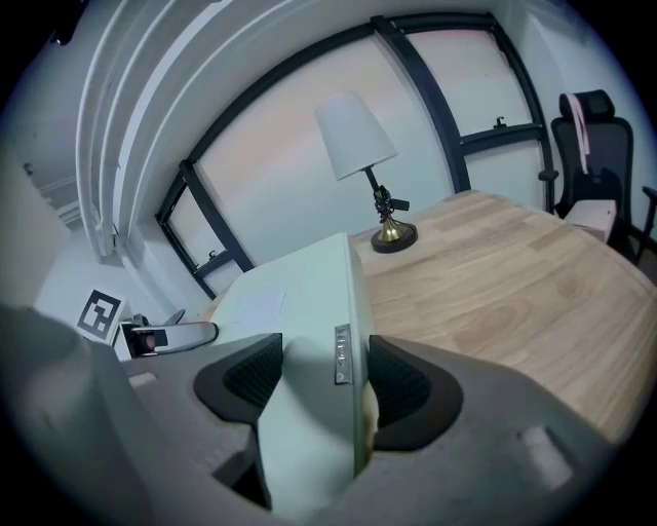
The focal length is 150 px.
Which is closer: the point at x=300, y=399, the point at x=463, y=185? point at x=300, y=399
Which is closer: the point at x=323, y=134, the point at x=267, y=311? point at x=267, y=311
Which is closer: the point at x=302, y=386, the point at x=334, y=165? point at x=302, y=386
Is the point at x=451, y=287 in excess of 300 mm from the lens? Nope.
Using depth, how far is the point at x=323, y=134 from the point at x=451, y=287, in mm? Just the number. 382
What is the Euclidean distance between the point at x=300, y=399 and the point at x=463, y=185, in mm? Just the number. 1036
